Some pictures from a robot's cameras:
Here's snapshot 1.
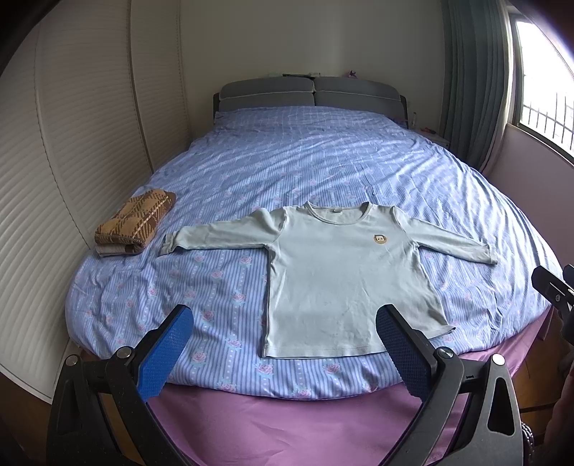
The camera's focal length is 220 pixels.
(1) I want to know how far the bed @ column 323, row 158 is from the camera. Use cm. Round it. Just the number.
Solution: 82
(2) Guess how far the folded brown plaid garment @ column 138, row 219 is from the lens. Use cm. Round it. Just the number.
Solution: 48
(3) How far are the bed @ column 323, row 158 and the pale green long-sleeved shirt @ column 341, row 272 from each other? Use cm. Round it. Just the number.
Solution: 57
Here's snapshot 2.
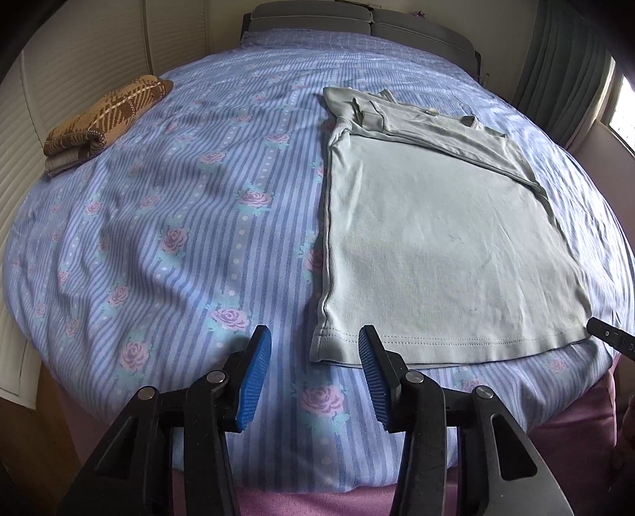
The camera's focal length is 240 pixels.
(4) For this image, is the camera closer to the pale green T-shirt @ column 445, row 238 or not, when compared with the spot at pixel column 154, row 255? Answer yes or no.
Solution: No.
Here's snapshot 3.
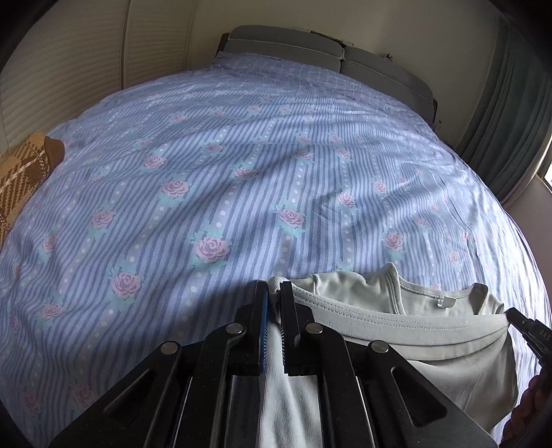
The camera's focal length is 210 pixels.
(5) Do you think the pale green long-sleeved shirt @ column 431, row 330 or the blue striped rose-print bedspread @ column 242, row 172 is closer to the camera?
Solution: pale green long-sleeved shirt
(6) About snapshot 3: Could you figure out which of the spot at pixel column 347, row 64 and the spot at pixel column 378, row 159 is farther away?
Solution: spot at pixel column 347, row 64
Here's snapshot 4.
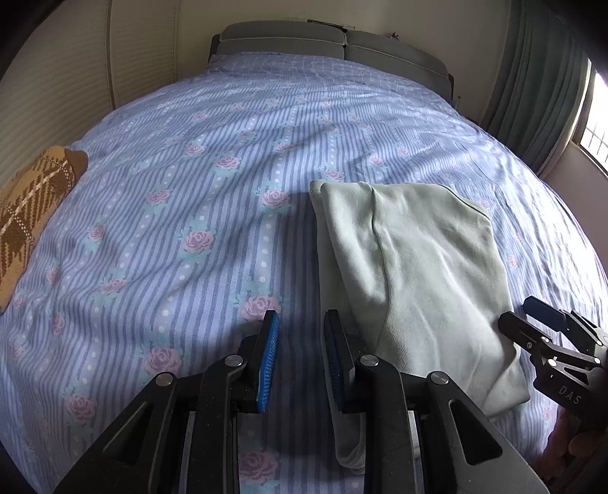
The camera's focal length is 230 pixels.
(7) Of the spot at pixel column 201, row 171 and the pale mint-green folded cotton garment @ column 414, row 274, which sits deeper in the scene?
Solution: spot at pixel column 201, row 171
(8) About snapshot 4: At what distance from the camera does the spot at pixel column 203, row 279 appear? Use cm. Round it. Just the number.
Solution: 13
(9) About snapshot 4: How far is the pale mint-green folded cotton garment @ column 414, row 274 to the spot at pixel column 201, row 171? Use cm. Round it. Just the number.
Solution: 19
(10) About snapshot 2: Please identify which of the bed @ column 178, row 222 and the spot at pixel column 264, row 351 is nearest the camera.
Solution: spot at pixel column 264, row 351
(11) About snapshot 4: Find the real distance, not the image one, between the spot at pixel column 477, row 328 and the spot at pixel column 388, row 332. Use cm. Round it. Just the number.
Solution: 7
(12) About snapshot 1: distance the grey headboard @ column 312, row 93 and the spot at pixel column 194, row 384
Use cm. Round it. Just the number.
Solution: 219
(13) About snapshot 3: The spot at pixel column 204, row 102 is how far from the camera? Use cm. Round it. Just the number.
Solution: 33
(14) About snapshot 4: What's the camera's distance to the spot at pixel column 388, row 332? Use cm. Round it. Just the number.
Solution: 10
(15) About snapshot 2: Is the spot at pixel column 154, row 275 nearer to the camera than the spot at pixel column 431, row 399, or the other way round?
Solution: spot at pixel column 431, row 399
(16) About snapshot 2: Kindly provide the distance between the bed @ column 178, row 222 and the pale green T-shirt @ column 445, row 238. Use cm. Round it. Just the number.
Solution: 20
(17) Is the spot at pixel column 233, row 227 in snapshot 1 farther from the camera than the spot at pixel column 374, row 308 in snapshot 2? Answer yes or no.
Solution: Yes.
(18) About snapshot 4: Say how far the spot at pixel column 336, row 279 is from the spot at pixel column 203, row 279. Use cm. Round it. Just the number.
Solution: 8
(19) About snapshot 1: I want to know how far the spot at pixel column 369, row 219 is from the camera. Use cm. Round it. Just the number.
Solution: 52
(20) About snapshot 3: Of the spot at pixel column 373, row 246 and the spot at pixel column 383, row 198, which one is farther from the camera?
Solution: spot at pixel column 383, row 198
